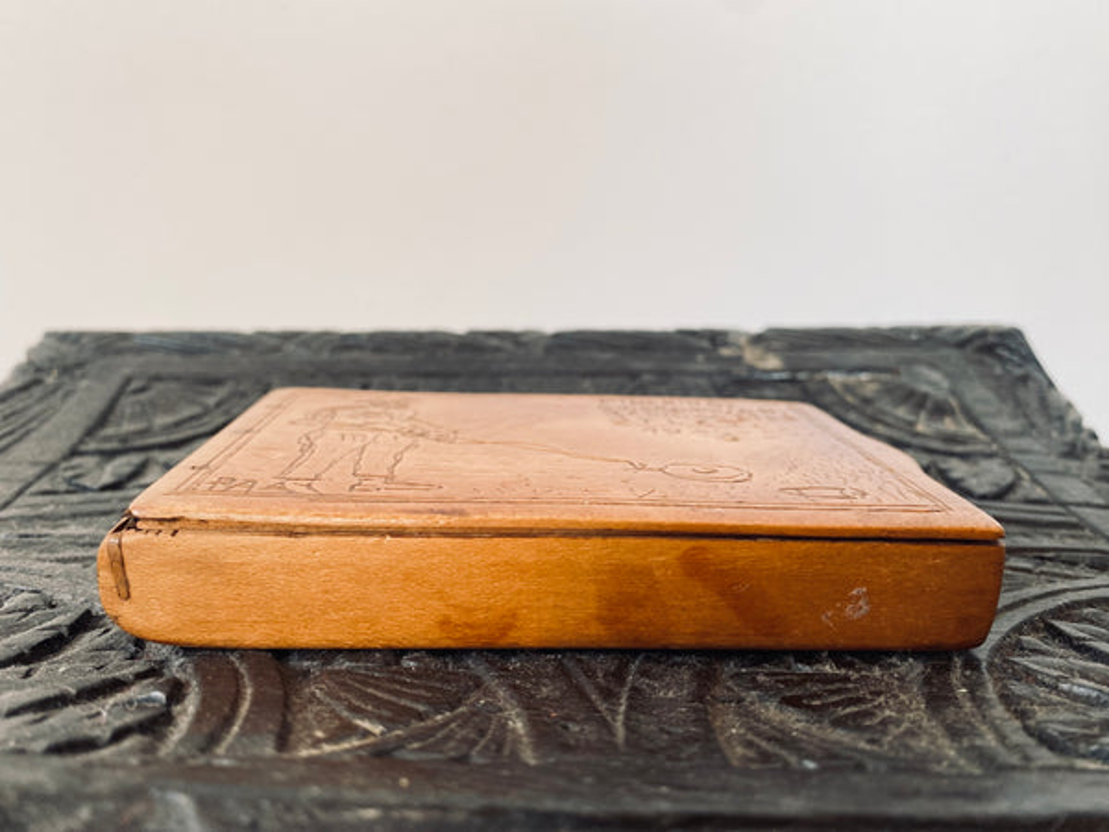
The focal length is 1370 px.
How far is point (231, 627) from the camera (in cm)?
18.9
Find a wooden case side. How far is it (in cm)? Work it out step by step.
Position in the image: (551, 588)
Edges: (100, 588), (995, 596)
Size in the image = sqrt((995 - 100)**2 + (596 - 588)**2) = 895 px
Physical size ~ 12.3 cm
Distance from the camera = focal length * physical size / size in the image = 1370 * 12.3 / 895 = 18.8 cm
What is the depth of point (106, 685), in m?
0.182
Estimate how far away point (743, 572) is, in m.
0.189
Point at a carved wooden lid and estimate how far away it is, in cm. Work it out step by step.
Position in the image: (553, 470)
Edges: (154, 485), (997, 529)
Size in the image = sqrt((997 - 154)**2 + (529 - 485)**2) = 844 px
Physical size ~ 12.8 cm
Distance from the camera = focal length * physical size / size in the image = 1370 * 12.8 / 844 = 20.8 cm
